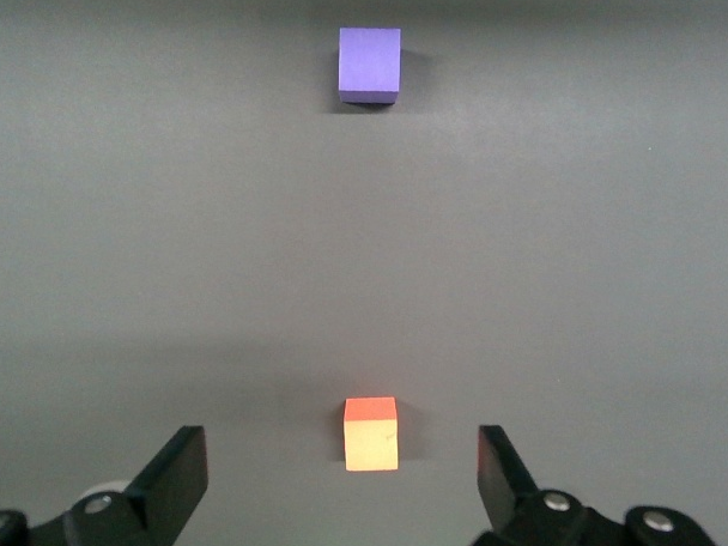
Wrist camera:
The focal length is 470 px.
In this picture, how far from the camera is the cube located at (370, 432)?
20.8 inches

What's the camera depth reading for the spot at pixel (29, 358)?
22.7 inches

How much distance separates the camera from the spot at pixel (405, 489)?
23.7 inches

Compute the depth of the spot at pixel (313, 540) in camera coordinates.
24.2 inches

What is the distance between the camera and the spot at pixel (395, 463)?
20.9 inches

